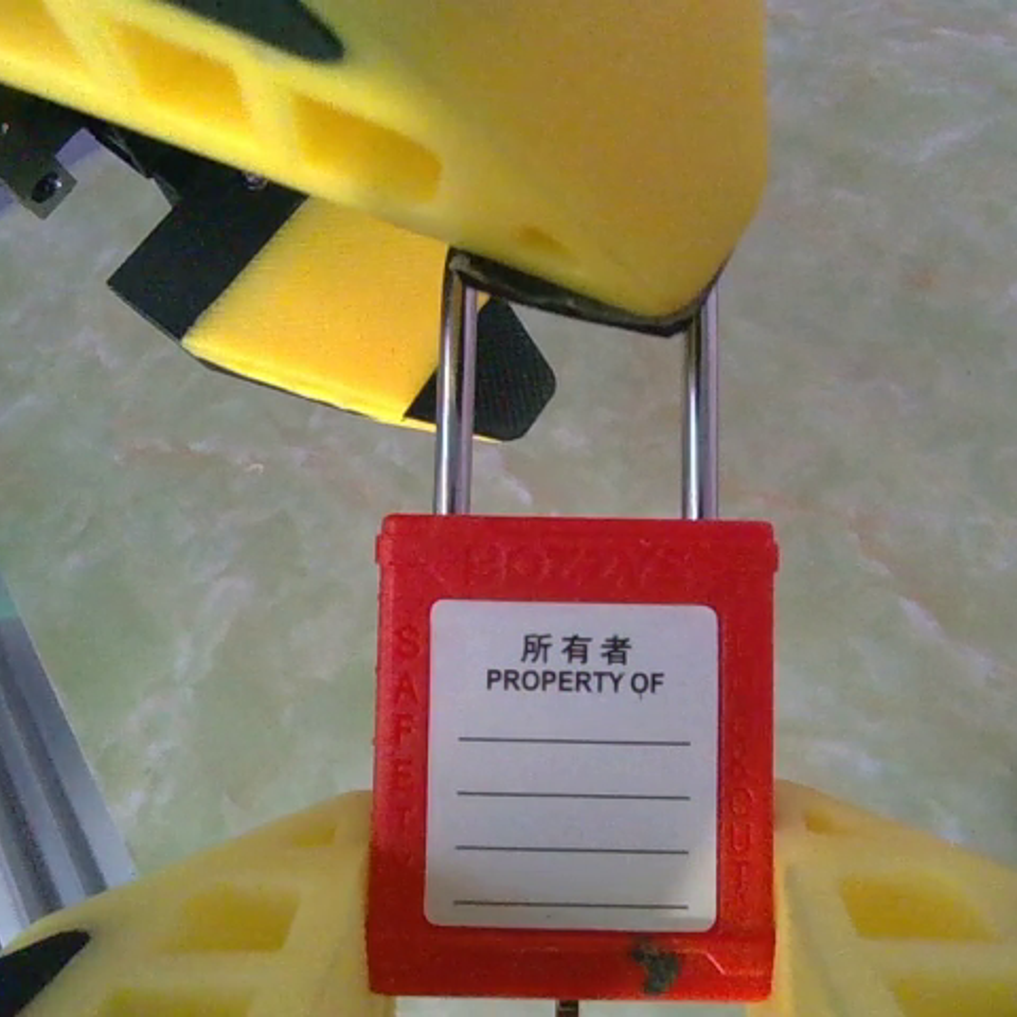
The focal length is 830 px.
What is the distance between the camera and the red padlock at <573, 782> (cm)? 7.6
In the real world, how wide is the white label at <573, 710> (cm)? 2.7
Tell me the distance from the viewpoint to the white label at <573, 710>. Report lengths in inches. 3.0
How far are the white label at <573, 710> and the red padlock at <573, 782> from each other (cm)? 0.7
